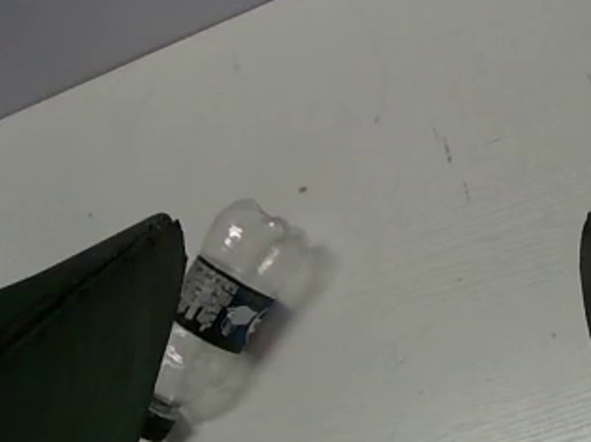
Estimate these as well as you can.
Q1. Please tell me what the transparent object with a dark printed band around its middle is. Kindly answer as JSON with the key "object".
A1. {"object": "plastic bottle"}

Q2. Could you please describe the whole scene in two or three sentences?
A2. A clear plastic bottle with a dark label lies on its side on a pale, slightly marked surface. A dark gripper finger partly covers the bottle from the left, and the edge of another finger shows at the right. A grey area is visible in the upper left corner beyond the edge of the pale surface.

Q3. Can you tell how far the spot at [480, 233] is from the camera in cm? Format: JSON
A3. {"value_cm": 44.8}

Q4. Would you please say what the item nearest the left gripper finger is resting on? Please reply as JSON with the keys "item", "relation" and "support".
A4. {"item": "bottle", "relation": "on", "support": "pale flat surface"}

